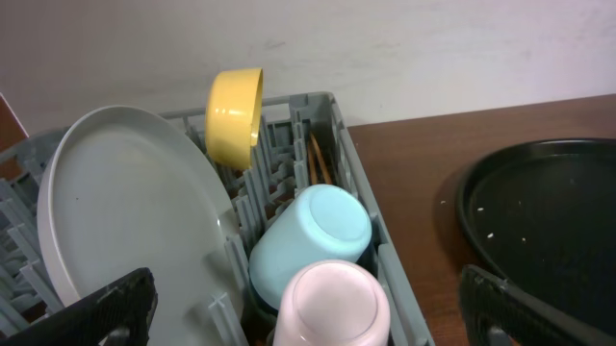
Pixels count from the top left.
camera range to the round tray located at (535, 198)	36.2 cm
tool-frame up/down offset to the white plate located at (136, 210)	4.8 cm down
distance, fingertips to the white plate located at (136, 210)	17.4 cm
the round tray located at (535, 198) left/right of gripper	right
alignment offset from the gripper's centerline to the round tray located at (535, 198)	26.6 cm right and 11.3 cm down
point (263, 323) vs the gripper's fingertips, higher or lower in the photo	lower
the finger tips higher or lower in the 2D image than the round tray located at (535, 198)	lower
